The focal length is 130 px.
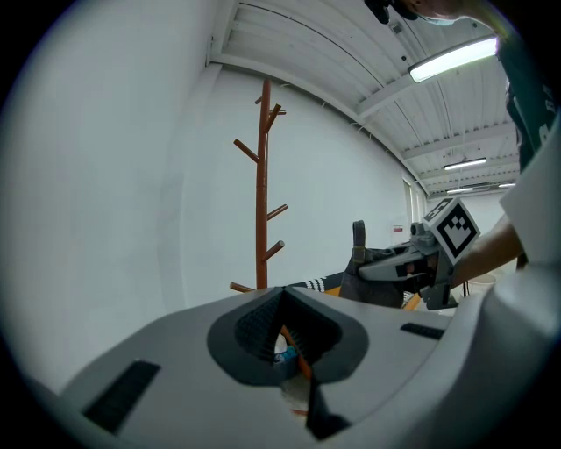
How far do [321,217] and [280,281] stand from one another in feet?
2.00

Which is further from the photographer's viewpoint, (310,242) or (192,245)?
(310,242)

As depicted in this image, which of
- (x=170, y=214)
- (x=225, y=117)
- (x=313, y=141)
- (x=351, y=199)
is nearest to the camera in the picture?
(x=170, y=214)

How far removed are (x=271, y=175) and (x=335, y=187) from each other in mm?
656

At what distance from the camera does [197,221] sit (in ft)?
2.29

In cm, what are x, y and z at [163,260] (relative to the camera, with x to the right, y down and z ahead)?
(-67.7, 20.3, 59.8)

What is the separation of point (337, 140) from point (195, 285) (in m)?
1.85

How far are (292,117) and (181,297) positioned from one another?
166.2 cm

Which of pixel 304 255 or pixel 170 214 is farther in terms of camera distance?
pixel 304 255

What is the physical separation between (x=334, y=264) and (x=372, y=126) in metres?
2.12

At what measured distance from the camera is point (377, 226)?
1.53 m

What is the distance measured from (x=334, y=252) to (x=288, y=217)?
555 mm

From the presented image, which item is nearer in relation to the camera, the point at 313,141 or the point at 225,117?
the point at 225,117

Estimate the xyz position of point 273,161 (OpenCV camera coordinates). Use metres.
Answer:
(-0.056, -0.472, 0.933)

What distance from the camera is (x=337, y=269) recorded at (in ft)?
3.78

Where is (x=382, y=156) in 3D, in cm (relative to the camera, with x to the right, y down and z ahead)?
(177.7, -120.1, 183.7)

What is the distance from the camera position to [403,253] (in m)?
0.17

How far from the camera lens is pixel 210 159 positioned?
74.0 centimetres

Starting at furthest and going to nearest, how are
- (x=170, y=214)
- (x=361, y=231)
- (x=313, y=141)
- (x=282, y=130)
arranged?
(x=313, y=141) > (x=282, y=130) > (x=170, y=214) > (x=361, y=231)

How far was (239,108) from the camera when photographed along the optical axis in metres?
0.83

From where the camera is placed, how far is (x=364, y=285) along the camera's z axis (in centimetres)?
17.4

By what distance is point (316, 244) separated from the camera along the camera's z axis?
1.06 meters

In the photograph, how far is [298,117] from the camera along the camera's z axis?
42.37 inches
